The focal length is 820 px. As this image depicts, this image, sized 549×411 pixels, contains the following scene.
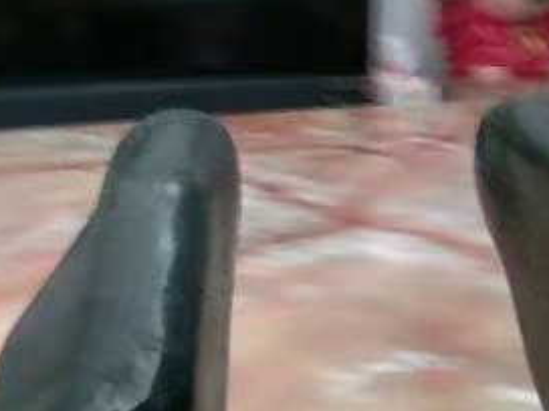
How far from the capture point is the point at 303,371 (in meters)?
0.41

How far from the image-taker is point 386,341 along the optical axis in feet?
1.44

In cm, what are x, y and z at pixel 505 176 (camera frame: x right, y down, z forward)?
(2.6, -0.3, 9.3)

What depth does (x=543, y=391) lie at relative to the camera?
0.09m

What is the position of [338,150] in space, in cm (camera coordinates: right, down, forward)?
(6.0, -5.5, 78.2)

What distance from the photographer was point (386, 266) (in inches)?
20.61

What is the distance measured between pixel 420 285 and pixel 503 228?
0.41m

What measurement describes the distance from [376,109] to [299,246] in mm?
394

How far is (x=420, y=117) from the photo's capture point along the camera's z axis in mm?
886

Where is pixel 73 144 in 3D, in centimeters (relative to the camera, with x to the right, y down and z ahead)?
(-20.5, -6.3, 81.5)

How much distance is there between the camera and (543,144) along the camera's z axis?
0.277ft

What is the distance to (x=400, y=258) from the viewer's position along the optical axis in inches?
21.10

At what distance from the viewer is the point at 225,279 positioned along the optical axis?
7.6 centimetres

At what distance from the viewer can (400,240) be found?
56.3 centimetres

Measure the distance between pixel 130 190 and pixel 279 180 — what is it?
2.015 ft
